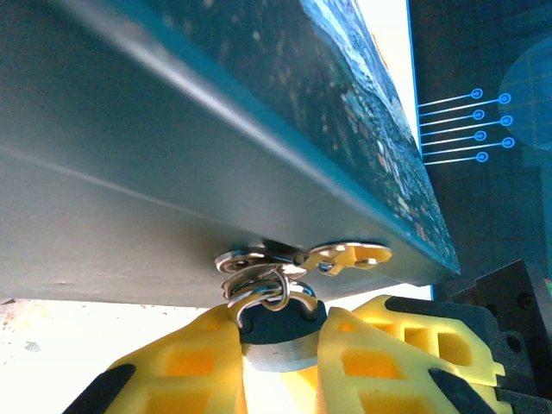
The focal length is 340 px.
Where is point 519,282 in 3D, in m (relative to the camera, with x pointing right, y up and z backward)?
(0.094, -0.029, -0.128)

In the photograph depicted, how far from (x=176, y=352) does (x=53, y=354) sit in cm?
6.7

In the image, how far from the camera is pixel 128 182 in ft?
0.139

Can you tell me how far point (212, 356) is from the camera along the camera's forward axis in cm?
6.8

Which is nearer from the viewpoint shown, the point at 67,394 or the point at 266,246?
the point at 266,246

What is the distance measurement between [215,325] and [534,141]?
0.647 meters

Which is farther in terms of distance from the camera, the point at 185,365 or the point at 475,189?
the point at 475,189

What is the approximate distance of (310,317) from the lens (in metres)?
0.082

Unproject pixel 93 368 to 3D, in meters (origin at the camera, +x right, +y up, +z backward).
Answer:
(-0.064, -0.057, -0.117)

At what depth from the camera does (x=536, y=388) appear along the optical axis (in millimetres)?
107

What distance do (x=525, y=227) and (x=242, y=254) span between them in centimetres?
64.2

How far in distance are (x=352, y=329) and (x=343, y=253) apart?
0.86 inches

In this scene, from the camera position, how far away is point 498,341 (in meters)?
0.111

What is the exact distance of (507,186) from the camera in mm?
563

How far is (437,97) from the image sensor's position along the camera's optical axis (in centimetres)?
61.8

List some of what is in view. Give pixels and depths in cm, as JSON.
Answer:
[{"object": "padlock", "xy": [274, 331], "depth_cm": 7.8}, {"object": "metal hasp", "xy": [345, 254], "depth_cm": 6.9}]

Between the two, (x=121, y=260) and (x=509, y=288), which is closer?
(x=121, y=260)

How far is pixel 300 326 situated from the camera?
8.0 cm
